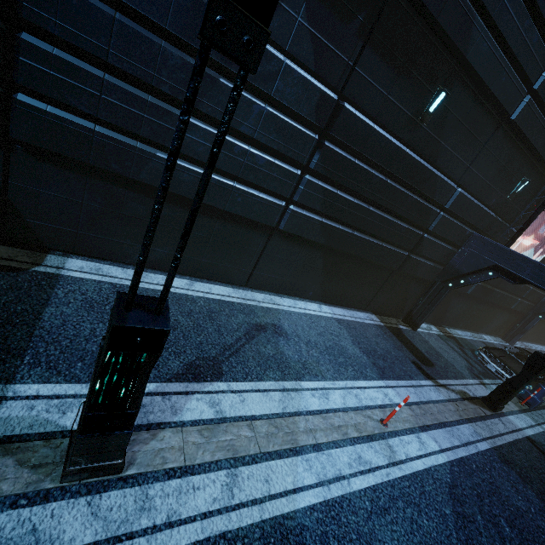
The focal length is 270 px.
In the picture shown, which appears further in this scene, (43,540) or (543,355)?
(543,355)

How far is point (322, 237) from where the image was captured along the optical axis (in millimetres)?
8758

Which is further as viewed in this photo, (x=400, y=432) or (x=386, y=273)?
(x=386, y=273)

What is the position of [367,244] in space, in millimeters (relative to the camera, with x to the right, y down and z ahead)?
(3367, -982, 9664)

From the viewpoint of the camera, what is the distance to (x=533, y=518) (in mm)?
6051

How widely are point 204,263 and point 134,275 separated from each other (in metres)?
5.83

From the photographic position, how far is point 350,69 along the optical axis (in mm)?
6703

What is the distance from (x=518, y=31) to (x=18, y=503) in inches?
535

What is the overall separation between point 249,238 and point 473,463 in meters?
8.15

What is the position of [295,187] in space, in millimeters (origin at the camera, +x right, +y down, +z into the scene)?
(664, -2401, 7723)

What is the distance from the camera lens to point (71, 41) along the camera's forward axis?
15.0 feet

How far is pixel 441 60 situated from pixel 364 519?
34.1ft

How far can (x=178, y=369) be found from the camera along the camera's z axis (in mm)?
5207

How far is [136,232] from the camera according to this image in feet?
22.5

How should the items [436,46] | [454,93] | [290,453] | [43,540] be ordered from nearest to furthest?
1. [43,540]
2. [290,453]
3. [436,46]
4. [454,93]

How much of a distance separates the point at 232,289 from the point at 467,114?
29.9ft

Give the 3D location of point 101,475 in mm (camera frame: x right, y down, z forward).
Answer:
(-2082, 2476, 3322)

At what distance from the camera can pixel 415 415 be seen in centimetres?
725

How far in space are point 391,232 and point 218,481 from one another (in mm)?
8880

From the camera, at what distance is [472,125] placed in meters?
8.70

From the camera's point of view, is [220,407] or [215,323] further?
[215,323]

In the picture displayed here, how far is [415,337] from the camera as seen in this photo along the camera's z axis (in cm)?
1221

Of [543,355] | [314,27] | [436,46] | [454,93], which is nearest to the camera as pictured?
[314,27]
